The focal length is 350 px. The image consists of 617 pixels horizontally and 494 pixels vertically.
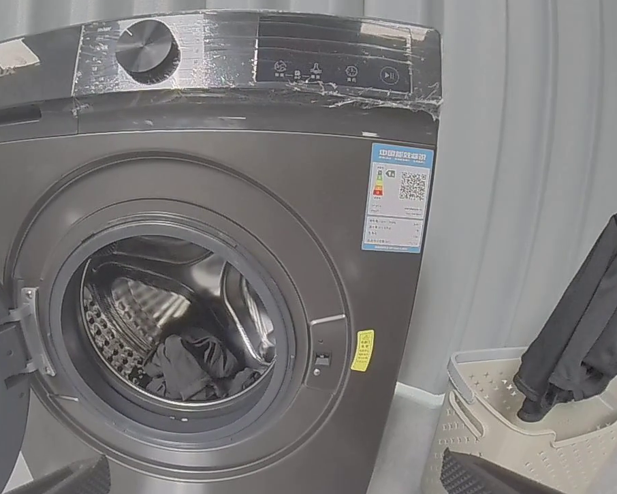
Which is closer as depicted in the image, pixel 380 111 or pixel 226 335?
pixel 380 111

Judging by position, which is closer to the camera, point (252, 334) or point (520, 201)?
point (252, 334)

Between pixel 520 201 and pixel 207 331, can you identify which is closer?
pixel 207 331

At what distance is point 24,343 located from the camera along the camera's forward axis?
1.204ft

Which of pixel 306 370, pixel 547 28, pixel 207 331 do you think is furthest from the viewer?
pixel 547 28

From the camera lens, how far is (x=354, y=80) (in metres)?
0.330

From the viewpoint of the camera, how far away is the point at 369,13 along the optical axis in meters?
0.854

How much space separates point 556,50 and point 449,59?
0.329 metres

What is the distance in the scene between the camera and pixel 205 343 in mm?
633

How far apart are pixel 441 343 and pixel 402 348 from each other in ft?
2.360

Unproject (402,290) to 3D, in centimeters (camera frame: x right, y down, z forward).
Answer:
(10.7, 4.8, 39.4)

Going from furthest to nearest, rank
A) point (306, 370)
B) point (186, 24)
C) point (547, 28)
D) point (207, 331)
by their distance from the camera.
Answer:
point (547, 28)
point (207, 331)
point (306, 370)
point (186, 24)

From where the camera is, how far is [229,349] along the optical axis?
70.7 centimetres

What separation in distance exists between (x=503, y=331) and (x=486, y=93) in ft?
2.311

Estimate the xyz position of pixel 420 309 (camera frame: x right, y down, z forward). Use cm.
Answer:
(34.2, 18.3, 105.2)

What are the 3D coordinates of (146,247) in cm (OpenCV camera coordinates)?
(-31.1, -0.4, 63.9)

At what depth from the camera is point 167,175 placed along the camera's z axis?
35.4 centimetres

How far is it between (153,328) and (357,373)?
1.551 feet

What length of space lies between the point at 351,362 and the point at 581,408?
674 millimetres

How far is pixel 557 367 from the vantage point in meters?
0.435

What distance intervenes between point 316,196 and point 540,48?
0.962m

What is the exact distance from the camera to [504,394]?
72.7cm

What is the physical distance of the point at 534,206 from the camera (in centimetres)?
94.8
